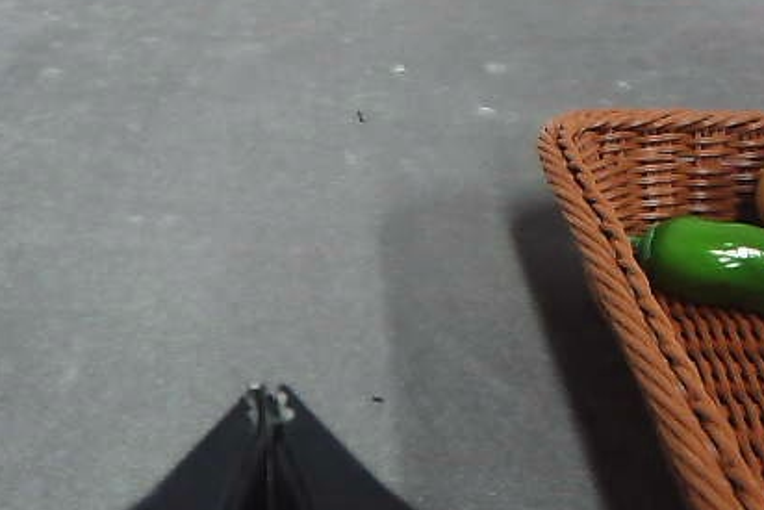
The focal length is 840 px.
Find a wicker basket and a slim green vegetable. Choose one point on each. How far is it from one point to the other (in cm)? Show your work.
Wicker basket: at (748, 390), depth ≈ 28.8 cm
Slim green vegetable: at (707, 262), depth ≈ 31.5 cm
Offset across the image ≈ 4.3 cm
Depth offset = 31.5 - 28.8 = 2.7 cm
Distance = √(offset across the image² + depth offset²) = √(4.3² + 2.7²) = 5.1 cm
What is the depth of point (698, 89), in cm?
53.7
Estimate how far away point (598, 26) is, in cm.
63.9
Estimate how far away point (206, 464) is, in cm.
10.2
